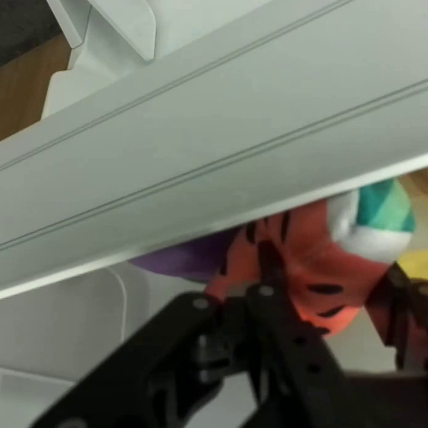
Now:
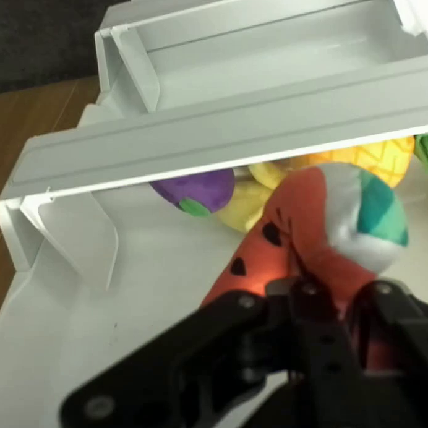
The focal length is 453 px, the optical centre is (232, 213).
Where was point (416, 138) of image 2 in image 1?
out of view
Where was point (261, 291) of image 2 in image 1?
moved
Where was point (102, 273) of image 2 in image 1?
hidden
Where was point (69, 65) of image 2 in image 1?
hidden
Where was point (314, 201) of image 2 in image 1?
moved
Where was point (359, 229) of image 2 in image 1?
moved
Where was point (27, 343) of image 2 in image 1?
out of view
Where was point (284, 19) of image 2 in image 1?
out of view
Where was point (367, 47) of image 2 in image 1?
out of view
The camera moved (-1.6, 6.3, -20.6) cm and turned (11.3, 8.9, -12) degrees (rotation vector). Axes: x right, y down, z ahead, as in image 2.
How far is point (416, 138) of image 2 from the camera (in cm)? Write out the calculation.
In image 1: out of view, so can't triangulate
Depth: about 35.1 cm
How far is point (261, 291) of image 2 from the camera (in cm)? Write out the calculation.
In image 1: it moved, so can't triangulate
Depth: about 15.8 cm
